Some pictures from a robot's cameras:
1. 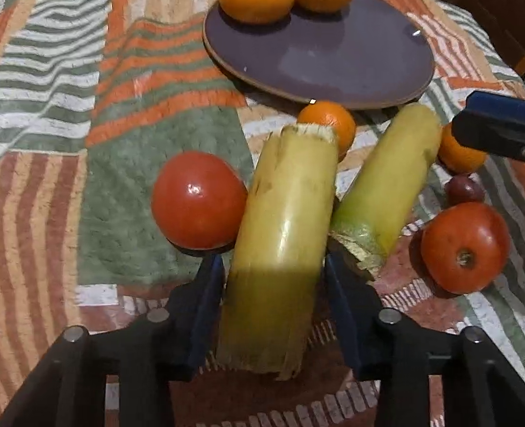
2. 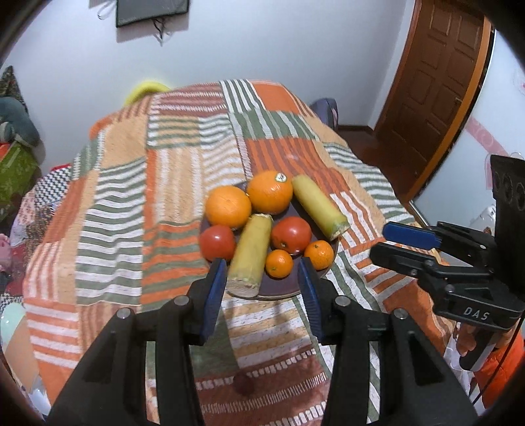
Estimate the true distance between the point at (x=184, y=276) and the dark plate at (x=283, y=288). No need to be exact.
12 cm
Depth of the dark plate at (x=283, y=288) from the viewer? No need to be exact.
23 cm
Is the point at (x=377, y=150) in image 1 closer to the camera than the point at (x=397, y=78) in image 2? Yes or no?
Yes
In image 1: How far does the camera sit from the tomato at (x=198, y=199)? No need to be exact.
12 cm
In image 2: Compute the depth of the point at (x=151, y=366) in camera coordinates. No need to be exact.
15 cm
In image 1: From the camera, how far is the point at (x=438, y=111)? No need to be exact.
19 cm
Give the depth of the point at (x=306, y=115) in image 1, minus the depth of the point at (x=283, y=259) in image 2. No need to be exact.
-8 cm
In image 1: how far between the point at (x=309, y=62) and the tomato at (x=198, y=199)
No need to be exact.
15 cm
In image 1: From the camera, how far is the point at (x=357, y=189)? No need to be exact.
14 cm
